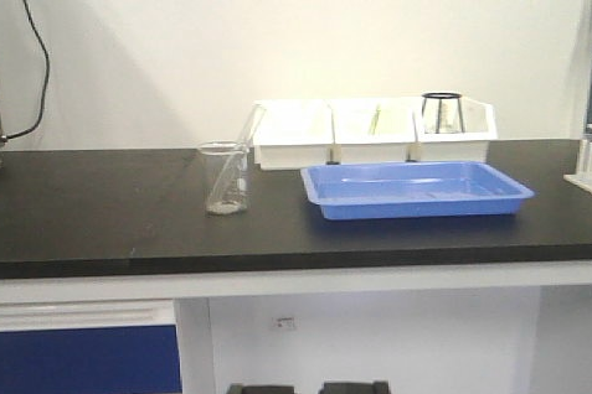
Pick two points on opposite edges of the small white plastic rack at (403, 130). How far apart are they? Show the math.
Physical size ≈ 46.1 cm
Opposite edges: (256, 134), (495, 129)
Size in pixels = √((495 - 256)² + (134 - 129)²) = 239 px
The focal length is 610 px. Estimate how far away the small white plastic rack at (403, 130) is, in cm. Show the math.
Distance = focal length · physical size / size in pixels = 610 · 46.1 / 239 = 117.7 cm
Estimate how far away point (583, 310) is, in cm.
104.2
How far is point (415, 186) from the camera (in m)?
1.064
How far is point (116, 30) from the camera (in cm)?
134.5
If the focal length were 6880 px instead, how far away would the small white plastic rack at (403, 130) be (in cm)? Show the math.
Distance = focal length · physical size / size in pixels = 6880 · 46.1 / 239 = 1327.1 cm
